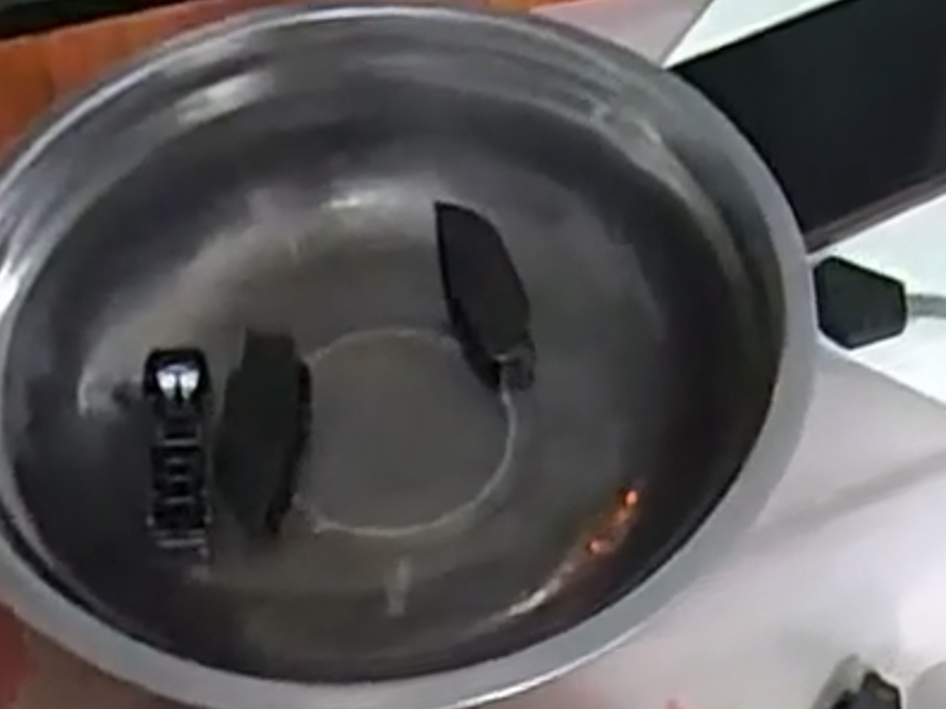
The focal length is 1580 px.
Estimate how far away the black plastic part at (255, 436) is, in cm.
41.0
